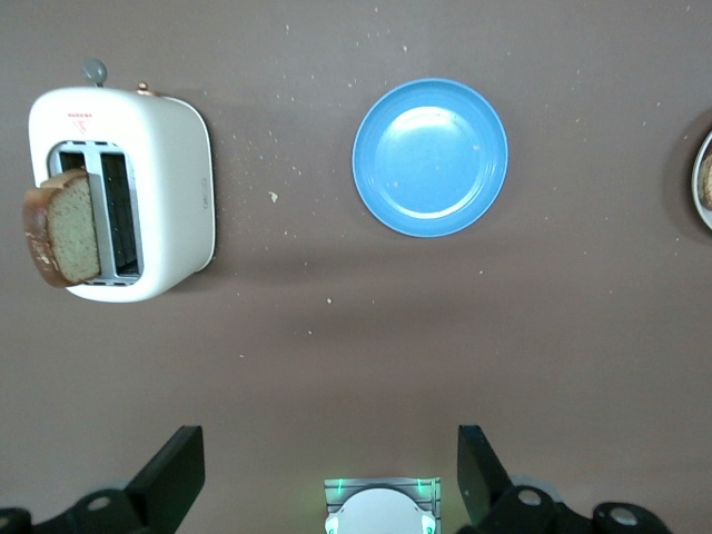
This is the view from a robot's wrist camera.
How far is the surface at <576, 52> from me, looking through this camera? approx. 534 mm
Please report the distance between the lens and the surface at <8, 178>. approx. 591 mm
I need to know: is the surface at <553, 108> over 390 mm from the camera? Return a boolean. true
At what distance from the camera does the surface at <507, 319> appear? approx. 635 mm
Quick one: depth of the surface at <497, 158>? approx. 553 mm
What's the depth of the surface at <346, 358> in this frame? approx. 658 mm
